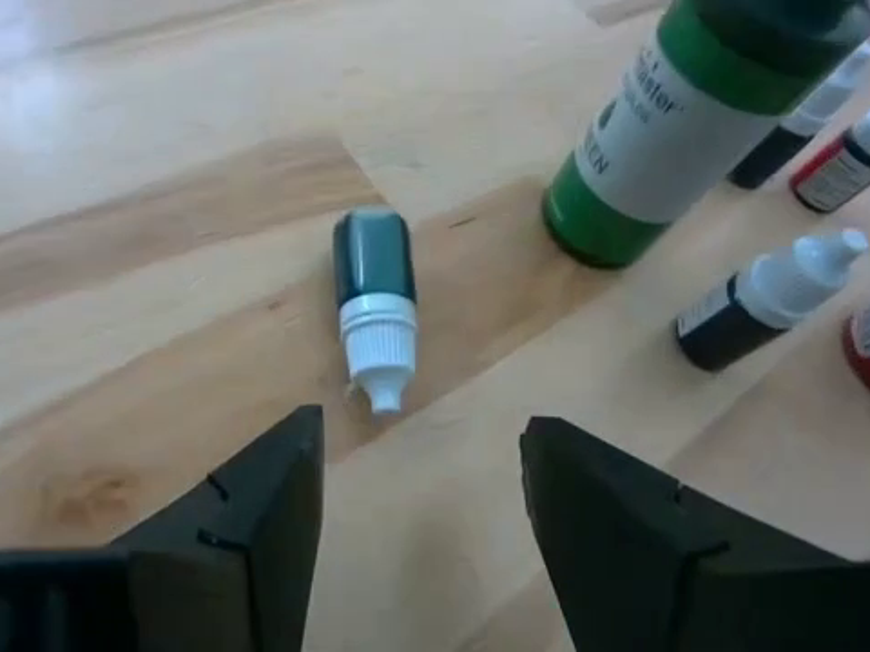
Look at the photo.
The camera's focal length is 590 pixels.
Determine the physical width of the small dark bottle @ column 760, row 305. 1.7 cm.
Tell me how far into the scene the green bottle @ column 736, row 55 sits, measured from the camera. 11.1 cm.
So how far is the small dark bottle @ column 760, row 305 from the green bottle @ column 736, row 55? 5.7 cm.
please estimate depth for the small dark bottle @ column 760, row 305 13.7 cm.
